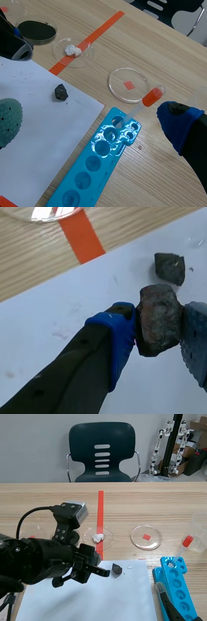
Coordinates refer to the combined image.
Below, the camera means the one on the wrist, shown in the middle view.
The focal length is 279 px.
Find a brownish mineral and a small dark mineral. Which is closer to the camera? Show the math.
Brownish mineral: at (157, 326), depth ≈ 13.6 cm
Small dark mineral: at (169, 267), depth ≈ 18.8 cm
Compare the depths: 13.6 < 18.8
Closer to the camera: brownish mineral
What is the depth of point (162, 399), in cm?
19.9
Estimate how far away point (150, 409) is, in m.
0.20
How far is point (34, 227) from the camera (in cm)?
18.5
